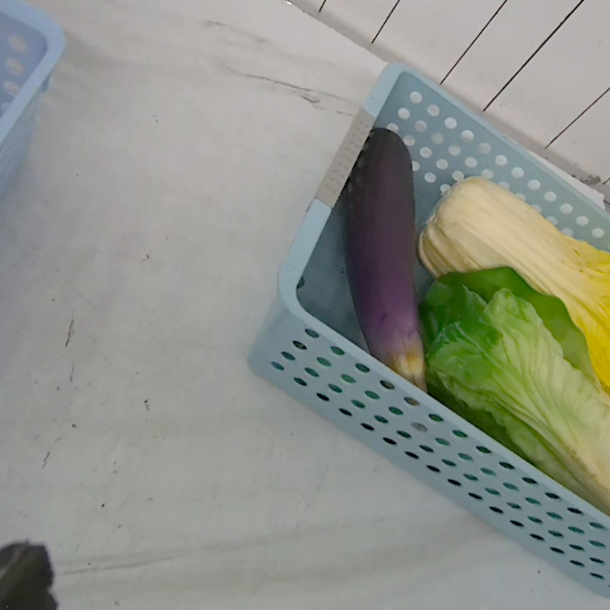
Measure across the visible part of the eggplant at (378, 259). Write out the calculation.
Real size ≈ 4.2 cm
Opposite edges: (345, 261), (414, 257)
Size in pixels = √((414 − 345)² + (261 − 257)²) = 69 px
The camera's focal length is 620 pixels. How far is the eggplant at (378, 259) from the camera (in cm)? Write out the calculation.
Depth = focal length × real size / size in pixels = 620 × 4.2 / 69 = 37.7 cm
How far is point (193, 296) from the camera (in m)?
0.358
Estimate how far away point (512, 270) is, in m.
0.391
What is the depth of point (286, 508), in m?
0.324
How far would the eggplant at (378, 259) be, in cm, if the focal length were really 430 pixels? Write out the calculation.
Depth = focal length × real size / size in pixels = 430 × 4.2 / 69 = 26.2 cm
